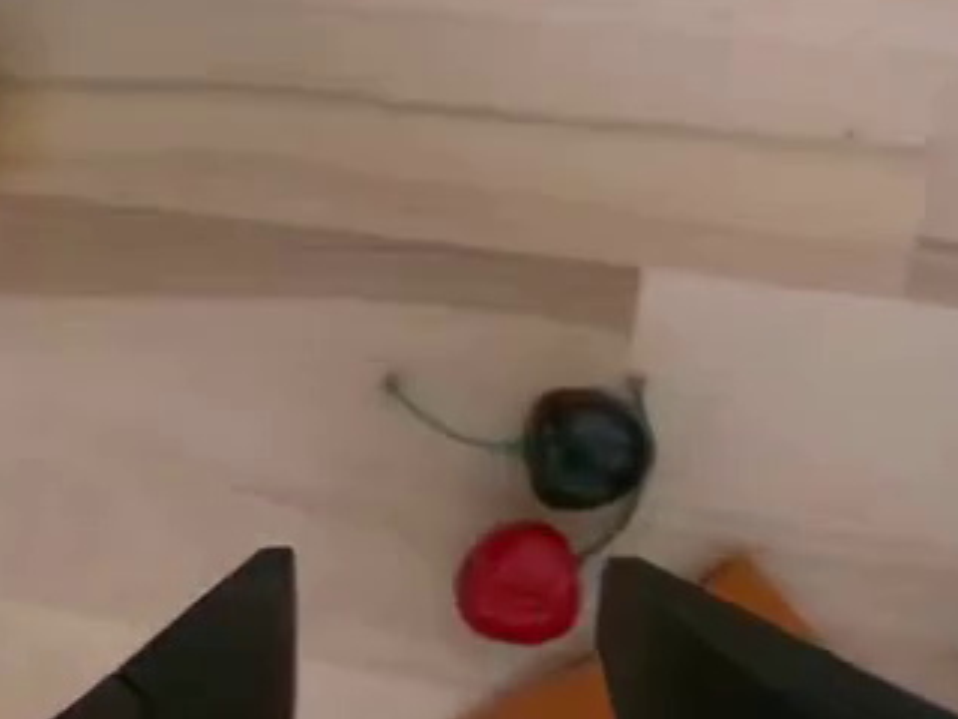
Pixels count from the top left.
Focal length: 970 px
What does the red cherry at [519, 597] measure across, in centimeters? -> 2.3 centimeters or so.
